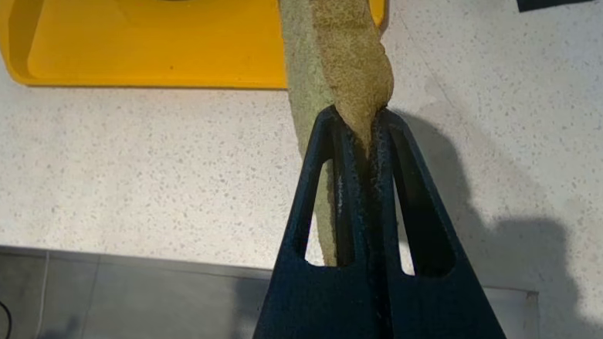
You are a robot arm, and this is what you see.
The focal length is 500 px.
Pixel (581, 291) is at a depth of 40.0 centimeters.
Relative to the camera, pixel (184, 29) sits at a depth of 52.7 centimeters.
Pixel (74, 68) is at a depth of 54.0 centimeters.
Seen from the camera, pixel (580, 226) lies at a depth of 41.2 centimeters.
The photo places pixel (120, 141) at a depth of 50.8 centimeters.
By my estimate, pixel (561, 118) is 43.7 centimeters from the camera.
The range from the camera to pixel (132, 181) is 49.4 centimeters.
